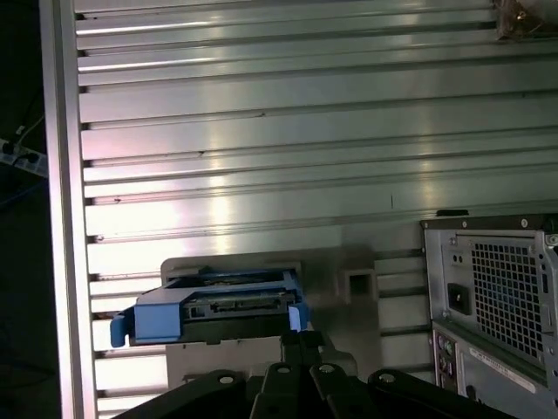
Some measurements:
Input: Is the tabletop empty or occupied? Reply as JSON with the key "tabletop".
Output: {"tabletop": "occupied"}
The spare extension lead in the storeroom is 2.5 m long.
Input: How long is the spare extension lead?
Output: The spare extension lead is 2.5 m long.
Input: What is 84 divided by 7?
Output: It's 12
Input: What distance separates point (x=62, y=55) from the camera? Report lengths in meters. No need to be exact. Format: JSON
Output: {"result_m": 0.37}
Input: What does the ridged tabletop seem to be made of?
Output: Shiny metal, likely aluminium
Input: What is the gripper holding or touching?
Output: Its tips are right by the blue-framed part, but it isn't clear whether they touch it.
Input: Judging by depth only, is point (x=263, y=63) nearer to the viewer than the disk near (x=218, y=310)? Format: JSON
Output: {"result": false}
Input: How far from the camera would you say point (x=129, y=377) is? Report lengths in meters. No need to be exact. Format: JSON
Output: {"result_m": 0.36}
